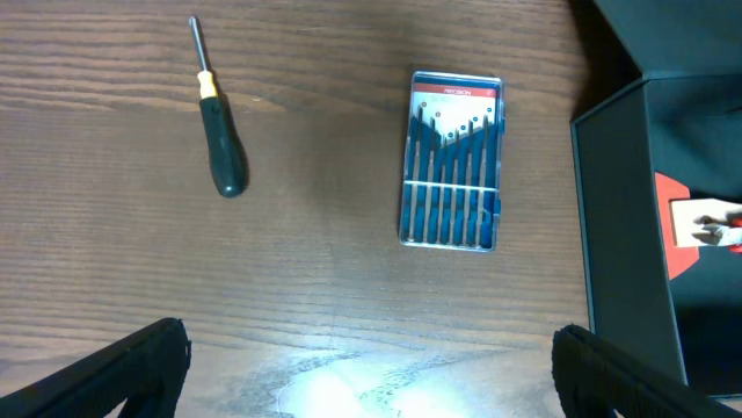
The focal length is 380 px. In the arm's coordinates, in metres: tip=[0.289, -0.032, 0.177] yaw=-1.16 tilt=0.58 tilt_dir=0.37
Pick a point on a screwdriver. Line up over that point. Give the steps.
Screwdriver: pixel (225, 150)
Where the gripper would land: (366, 286)
Offset right in the image ≈ -0.103 m
Offset up in the image ≈ 0.098 m
Image right, in the arm's axes = (cos(yaw), sin(yaw)) = (cos(-1.16), sin(-1.16)) = (0.399, -0.917)
Image up, in the arm's axes = (-sin(yaw), cos(yaw)) = (0.917, 0.399)
Move = offset right × image right + offset up × image up = -0.103 × (0.399, -0.917) + 0.098 × (0.917, 0.399) = (0.049, 0.134) m
Goal = tip + move = (0.289, -0.032) + (0.049, 0.134) = (0.338, 0.102) m
Distance to move = √(0.049² + 0.134²) = 0.143 m
Lined up to begin with (within 0.02 m)? 0.143 ≥ 0.02, so no
